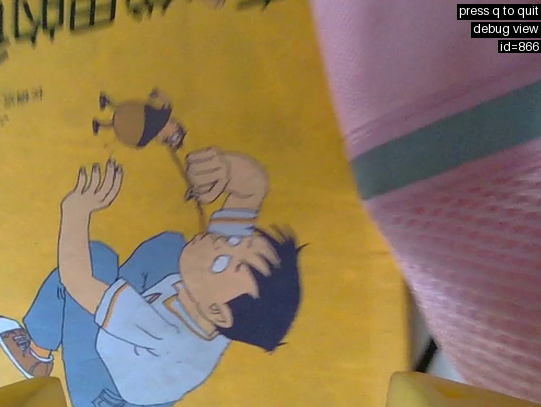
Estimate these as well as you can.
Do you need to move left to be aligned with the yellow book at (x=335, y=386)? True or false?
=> False.
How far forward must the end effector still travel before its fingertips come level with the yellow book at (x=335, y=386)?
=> 2.3 centimeters.
